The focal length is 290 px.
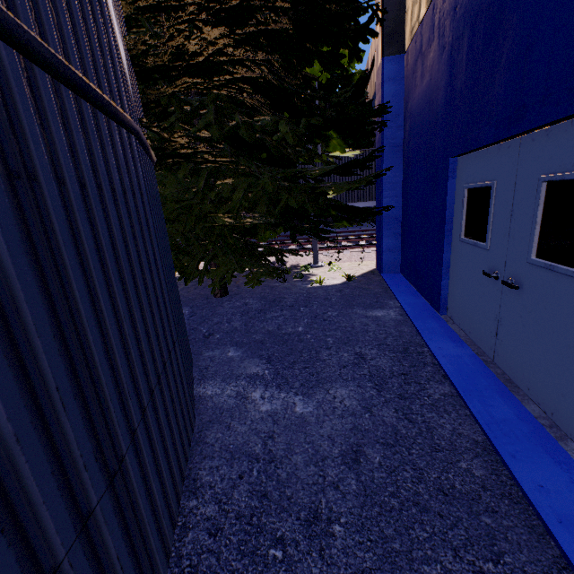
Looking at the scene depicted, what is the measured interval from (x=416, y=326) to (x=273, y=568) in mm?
3756

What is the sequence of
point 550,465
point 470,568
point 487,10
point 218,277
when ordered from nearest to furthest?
point 470,568 < point 550,465 < point 487,10 < point 218,277

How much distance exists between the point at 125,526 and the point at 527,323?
140 inches

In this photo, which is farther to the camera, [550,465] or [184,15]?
[184,15]

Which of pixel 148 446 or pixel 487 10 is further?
pixel 487 10

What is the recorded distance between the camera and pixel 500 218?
10.6ft

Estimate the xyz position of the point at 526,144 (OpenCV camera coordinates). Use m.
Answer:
(2.28, -1.36, 2.74)

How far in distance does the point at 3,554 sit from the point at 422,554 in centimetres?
207

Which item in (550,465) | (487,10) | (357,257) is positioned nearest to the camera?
(550,465)

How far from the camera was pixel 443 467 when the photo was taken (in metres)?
2.27

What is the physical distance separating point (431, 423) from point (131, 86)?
4.25 meters

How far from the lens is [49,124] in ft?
3.88

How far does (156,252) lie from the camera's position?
2.44 m

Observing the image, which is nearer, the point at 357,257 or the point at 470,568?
the point at 470,568

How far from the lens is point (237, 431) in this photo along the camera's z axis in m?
2.83

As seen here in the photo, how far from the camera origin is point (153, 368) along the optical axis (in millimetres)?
2008

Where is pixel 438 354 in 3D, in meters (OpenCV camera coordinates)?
(1.98, 0.89, 3.76)

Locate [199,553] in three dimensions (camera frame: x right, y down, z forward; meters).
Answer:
(-0.56, 1.72, 1.85)

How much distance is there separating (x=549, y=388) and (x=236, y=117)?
558 centimetres

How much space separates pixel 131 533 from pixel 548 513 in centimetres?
251

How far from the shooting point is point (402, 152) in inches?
274

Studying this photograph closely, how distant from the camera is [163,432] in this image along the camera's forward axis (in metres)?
2.03

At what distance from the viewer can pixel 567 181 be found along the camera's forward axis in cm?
231
